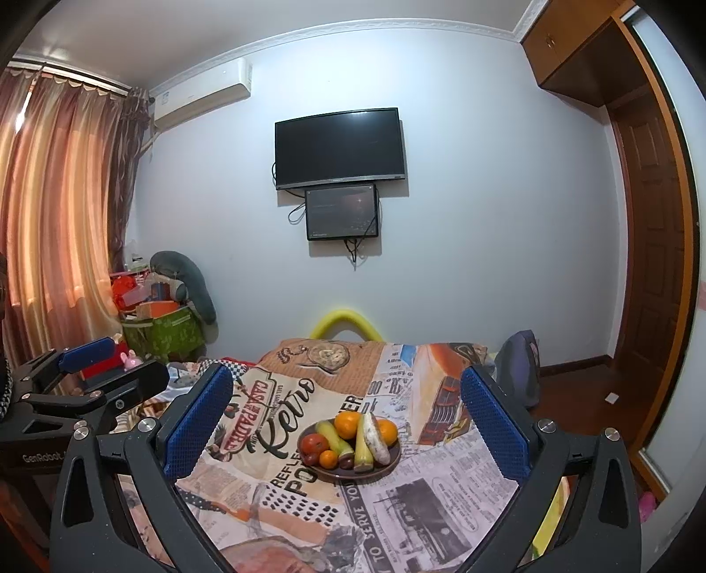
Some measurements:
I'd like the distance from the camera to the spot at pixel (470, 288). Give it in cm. Estimated at 146.3 cm.
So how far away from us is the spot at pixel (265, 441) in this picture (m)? The depth is 0.479 m.
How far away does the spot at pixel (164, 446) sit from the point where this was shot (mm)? It's 64 mm away.
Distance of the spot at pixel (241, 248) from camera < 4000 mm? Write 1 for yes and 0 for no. 1
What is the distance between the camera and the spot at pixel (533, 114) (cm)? About 116.6 cm.
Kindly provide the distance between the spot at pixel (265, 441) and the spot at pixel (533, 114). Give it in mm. About 2129 mm, straight-line.
